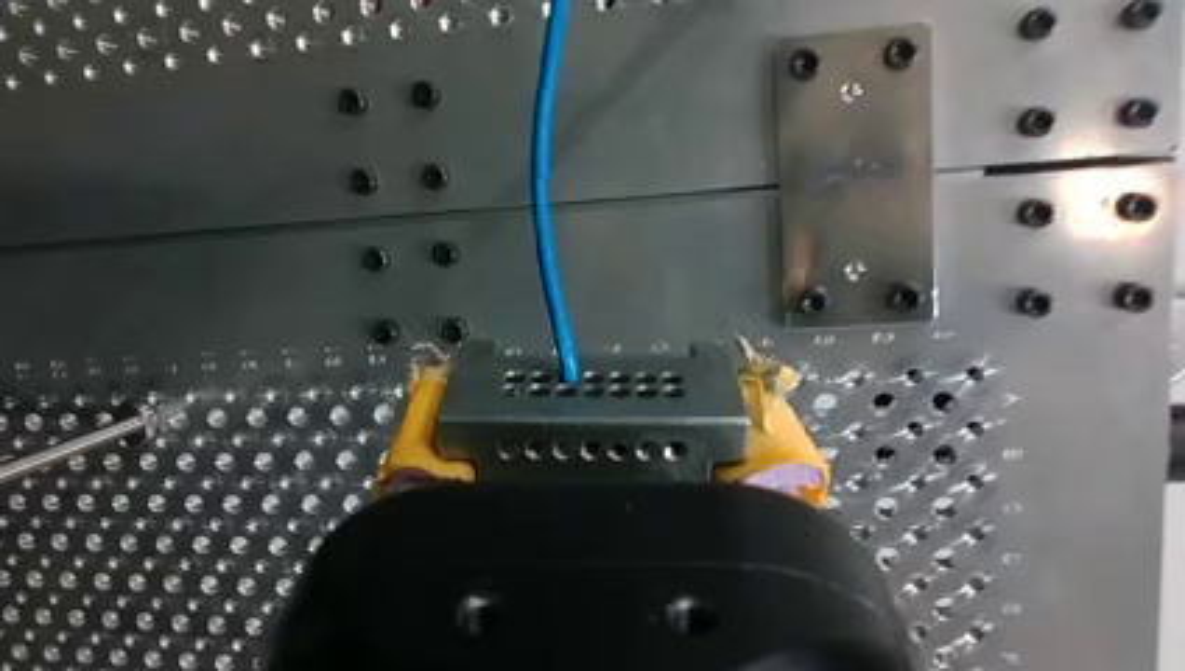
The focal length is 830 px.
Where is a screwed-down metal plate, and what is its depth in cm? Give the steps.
Pixel: (853, 85)
Edges: (781, 179), (932, 173)
Size in pixels = sqrt((932 - 781)**2 + (179 - 173)**2) = 151 px
Real size ~ 5.0 cm
Distance = focal length * real size / size in pixels = 830 * 5.0 / 151 = 27.5 cm
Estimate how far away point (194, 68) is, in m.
0.342
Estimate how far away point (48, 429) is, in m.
0.396
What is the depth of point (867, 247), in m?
0.293
